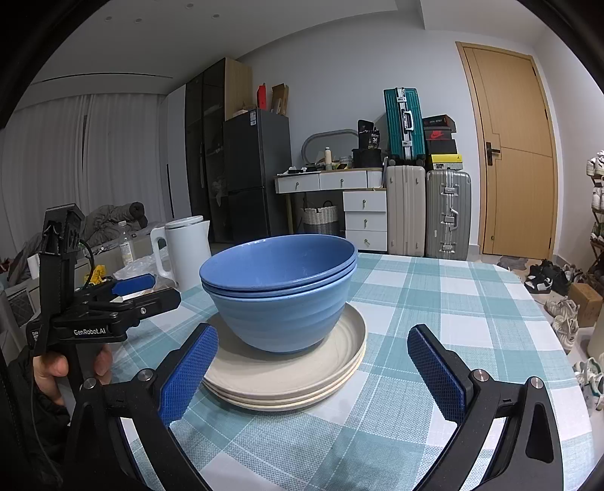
[request] Which is nearer to us in this shot, the spot at (453, 159) or the spot at (387, 324)?
[A] the spot at (387, 324)
[B] the spot at (453, 159)
[reply] [A]
[request] is the spot at (354, 124) behind the spot at (416, 224) depth-wise
[A] Yes
[B] No
[reply] [A]
[request] The spot at (365, 232) or the spot at (288, 424), which one's closer?
[A] the spot at (288, 424)
[B] the spot at (365, 232)
[reply] [A]
[request] Could you estimate how far the spot at (488, 152) is from the camera?
[A] 2.63 m
[B] 1.66 m
[reply] [B]
[request] What's the 3D distance the spot at (365, 232) to the spot at (288, 424)?
[A] 3.20 m
[B] 1.97 m
[reply] [B]
